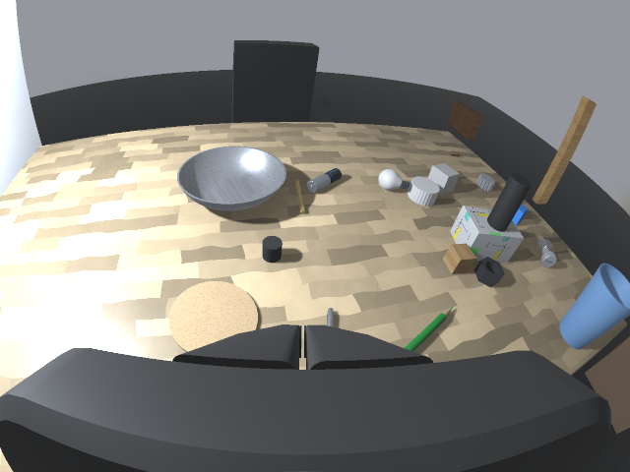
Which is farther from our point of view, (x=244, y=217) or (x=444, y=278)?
(x=244, y=217)

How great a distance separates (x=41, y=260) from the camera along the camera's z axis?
0.327 meters

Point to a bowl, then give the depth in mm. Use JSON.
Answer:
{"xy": [231, 177], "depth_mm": 514}

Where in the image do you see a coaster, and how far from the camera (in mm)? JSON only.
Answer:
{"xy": [211, 314], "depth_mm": 320}

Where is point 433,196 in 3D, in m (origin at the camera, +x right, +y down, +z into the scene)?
(0.208, -0.070, 0.524)

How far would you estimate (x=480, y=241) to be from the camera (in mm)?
418

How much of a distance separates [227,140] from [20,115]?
1.687 ft

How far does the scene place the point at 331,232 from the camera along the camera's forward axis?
17.69 inches

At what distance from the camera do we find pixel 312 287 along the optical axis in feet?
1.219

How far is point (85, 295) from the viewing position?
12.07 inches

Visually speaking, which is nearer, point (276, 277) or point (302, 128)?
point (276, 277)

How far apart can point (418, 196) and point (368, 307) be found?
25.7 cm

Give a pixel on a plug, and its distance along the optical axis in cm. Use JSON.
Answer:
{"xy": [330, 318], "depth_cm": 33.4}

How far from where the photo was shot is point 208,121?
2520mm

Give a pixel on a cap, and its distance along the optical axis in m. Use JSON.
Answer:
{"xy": [272, 249], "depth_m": 0.376}

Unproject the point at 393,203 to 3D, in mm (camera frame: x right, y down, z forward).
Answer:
(134, -57, 527)

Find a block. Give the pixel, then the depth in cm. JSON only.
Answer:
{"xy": [459, 259], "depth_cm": 40.0}

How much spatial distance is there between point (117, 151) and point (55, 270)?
12.86 inches

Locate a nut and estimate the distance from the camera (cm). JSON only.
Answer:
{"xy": [486, 275], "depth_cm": 40.1}

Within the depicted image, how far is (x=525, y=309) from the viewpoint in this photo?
0.382 m

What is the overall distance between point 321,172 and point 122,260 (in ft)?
1.208

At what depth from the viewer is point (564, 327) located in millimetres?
347

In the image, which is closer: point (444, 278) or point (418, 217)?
point (444, 278)
